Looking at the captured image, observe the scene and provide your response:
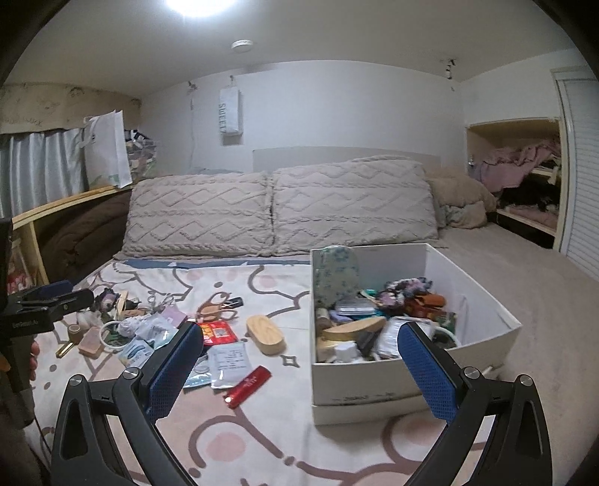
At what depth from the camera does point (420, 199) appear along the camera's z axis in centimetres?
84.2

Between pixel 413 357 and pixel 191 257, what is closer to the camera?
pixel 413 357

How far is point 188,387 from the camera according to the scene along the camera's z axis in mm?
267

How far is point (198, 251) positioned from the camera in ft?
2.613

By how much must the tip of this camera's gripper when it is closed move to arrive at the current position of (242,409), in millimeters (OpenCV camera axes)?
(-79, 162, 118)

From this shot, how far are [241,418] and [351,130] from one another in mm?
1381

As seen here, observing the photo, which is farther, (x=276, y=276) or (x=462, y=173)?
(x=462, y=173)

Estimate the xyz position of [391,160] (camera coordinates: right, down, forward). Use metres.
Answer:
(0.391, -0.421, 0.890)

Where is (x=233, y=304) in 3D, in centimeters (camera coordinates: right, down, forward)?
(-15.0, 10.3, 48.2)

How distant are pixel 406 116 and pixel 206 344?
1.501m

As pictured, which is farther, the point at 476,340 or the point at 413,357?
the point at 476,340

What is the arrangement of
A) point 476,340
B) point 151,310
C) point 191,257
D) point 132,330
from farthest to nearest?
point 191,257
point 151,310
point 132,330
point 476,340

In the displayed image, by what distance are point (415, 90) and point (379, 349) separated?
1519 millimetres

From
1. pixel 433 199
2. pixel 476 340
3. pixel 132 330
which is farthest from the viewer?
pixel 433 199

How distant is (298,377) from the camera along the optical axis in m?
0.308

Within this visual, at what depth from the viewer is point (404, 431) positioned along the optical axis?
0.194 metres

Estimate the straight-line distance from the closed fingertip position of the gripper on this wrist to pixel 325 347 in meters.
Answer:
0.215

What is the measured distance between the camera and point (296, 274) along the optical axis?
0.580 metres

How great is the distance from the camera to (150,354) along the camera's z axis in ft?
1.022

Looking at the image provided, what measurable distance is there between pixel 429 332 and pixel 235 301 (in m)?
0.389

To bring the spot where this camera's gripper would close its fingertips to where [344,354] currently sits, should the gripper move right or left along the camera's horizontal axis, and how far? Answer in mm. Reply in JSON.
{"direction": "right", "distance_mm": 54}

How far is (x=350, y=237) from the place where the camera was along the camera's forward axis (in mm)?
816

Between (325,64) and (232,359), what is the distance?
1496 millimetres

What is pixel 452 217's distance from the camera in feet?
3.176

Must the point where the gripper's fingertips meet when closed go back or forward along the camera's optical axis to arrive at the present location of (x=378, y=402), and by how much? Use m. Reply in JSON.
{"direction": "forward", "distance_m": 0.080}

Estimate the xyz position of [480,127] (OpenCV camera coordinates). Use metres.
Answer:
(1.138, -0.830, 0.958)

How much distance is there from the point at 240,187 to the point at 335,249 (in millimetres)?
634
